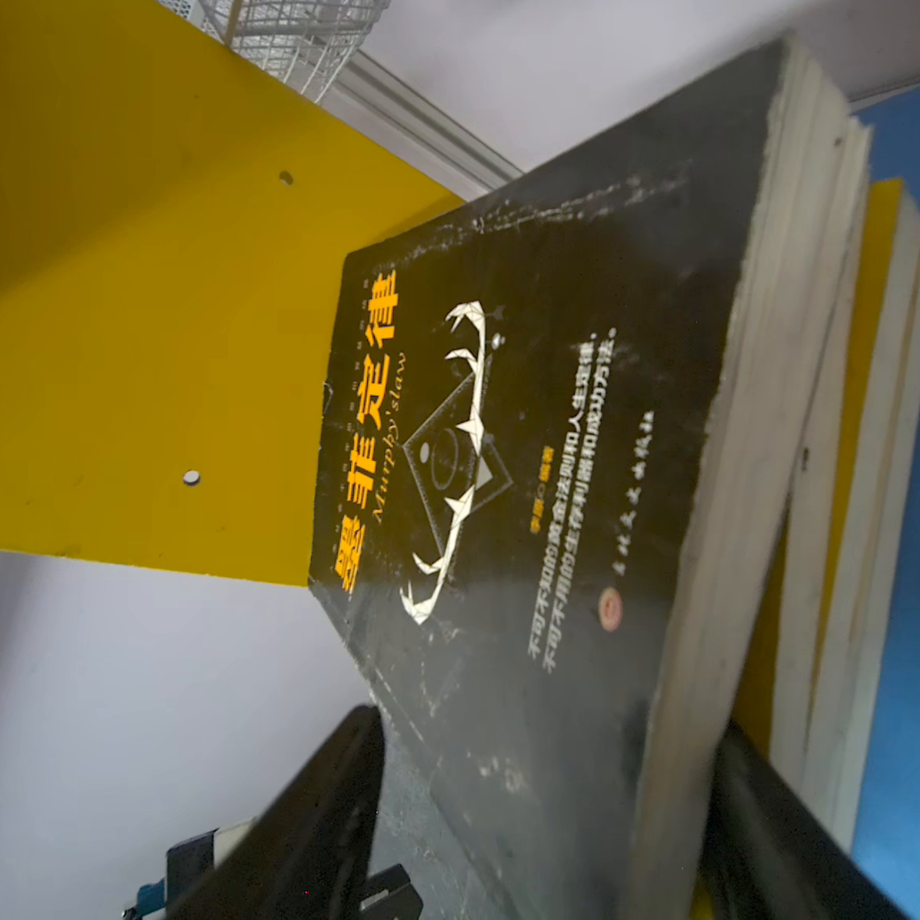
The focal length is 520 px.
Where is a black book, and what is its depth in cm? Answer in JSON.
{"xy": [576, 349], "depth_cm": 10.9}
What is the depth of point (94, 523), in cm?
20.3
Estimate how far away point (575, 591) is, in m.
0.10
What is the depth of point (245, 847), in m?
0.06
